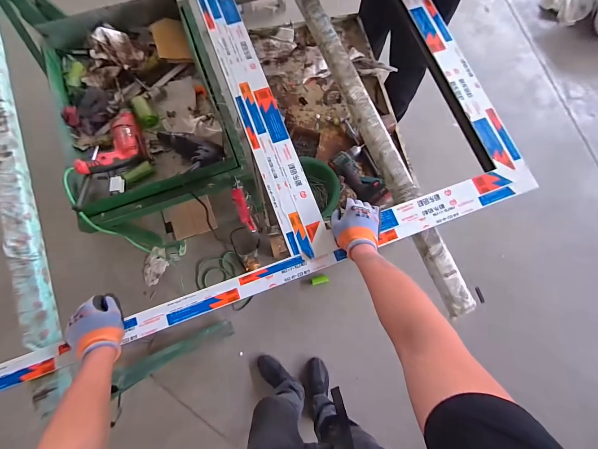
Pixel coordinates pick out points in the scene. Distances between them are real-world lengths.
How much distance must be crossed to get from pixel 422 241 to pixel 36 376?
2.919ft

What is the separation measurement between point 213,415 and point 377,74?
4.954 ft

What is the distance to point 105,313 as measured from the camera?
0.544 m

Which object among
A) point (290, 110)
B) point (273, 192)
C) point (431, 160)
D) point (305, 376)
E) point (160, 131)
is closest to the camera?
point (273, 192)

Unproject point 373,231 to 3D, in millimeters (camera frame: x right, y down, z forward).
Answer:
(165, 15, 607)

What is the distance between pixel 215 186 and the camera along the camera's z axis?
86.8 centimetres

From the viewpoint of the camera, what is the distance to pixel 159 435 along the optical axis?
1.032 meters

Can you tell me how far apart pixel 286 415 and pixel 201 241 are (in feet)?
3.101

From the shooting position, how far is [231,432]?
3.748 feet

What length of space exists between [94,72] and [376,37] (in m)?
1.285

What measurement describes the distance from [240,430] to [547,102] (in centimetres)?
271.4

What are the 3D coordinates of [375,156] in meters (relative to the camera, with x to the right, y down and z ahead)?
(0.214, -0.189, 0.768)

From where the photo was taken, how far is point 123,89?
932mm

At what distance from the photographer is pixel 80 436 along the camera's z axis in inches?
13.73

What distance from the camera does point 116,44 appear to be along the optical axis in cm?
88.9

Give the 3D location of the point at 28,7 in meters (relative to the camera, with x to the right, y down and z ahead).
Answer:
(-1.117, -0.893, 1.132)

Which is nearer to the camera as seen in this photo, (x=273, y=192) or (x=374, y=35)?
(x=273, y=192)

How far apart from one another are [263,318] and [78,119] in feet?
3.691

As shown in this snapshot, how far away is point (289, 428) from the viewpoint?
29.90 inches

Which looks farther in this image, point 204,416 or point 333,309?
point 333,309

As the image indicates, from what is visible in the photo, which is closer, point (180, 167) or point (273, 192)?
point (273, 192)

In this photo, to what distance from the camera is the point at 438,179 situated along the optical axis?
6.836ft

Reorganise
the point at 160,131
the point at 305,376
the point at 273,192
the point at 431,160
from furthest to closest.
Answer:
1. the point at 431,160
2. the point at 305,376
3. the point at 160,131
4. the point at 273,192
